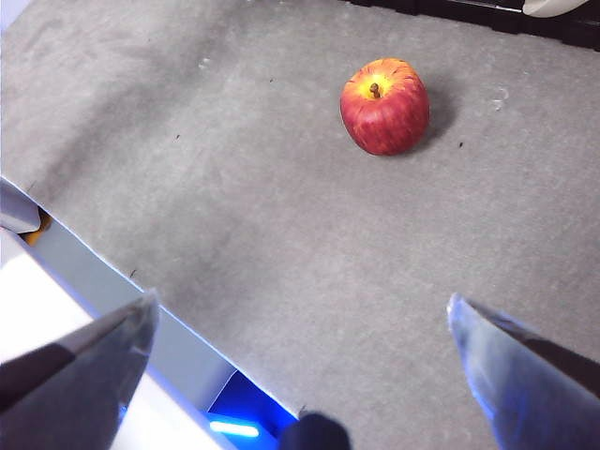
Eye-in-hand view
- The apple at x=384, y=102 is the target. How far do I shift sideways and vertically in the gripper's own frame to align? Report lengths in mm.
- 59 millimetres to the right and 42 millimetres up
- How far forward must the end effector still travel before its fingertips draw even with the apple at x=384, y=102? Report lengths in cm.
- 21.6 centimetres
